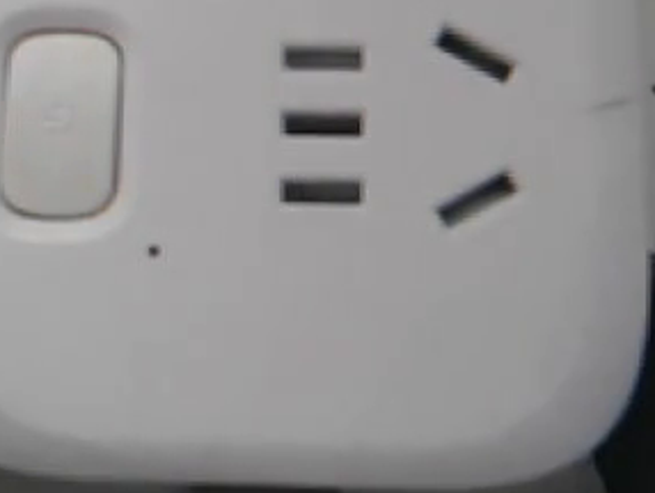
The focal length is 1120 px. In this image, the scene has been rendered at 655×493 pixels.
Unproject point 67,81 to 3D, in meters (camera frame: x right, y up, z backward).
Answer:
(-0.024, 0.015, -0.101)

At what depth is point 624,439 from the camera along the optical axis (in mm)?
127

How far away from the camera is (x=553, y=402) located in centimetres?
10.0

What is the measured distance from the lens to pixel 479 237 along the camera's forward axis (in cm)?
10.0

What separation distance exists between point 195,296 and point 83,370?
0.038 ft

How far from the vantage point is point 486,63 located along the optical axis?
103mm

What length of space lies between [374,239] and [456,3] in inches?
0.90

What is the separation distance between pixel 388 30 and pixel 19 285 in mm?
40

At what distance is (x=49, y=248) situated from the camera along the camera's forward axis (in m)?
0.100

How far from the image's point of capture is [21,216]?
101 mm

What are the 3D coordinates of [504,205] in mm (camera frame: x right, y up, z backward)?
(16, 4, -101)

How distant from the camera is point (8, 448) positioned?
0.328 ft

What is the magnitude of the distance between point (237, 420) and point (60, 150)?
0.028 m

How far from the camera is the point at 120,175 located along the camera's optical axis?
0.328ft

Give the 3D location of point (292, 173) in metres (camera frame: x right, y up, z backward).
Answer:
(-0.003, 0.006, -0.100)

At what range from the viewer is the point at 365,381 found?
0.099 meters

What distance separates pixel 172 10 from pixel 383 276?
0.100 ft
